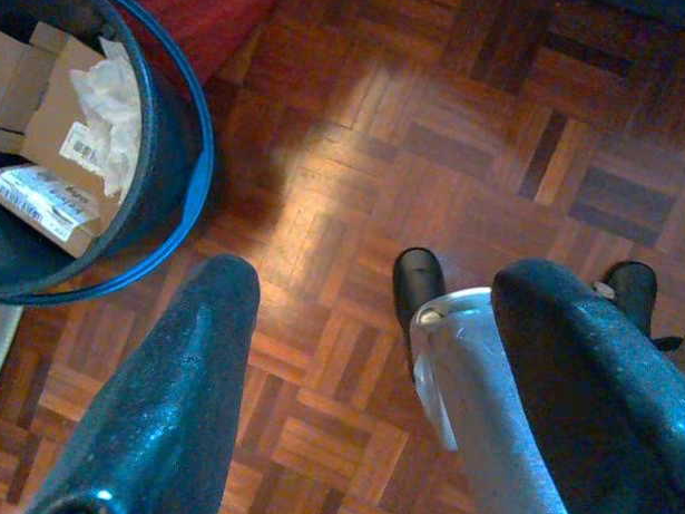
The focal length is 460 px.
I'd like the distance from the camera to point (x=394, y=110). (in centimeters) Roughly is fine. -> It's roughly 63 cm from the lens.
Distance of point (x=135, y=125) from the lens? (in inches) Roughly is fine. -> Maybe 19 in.
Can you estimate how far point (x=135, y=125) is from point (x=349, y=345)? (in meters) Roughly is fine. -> Roughly 0.39 m in a straight line.
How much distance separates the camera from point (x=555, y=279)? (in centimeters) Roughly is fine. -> Roughly 8 cm from the viewpoint.
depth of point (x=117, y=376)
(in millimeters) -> It's about 62 mm away.
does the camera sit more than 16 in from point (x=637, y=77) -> Yes.
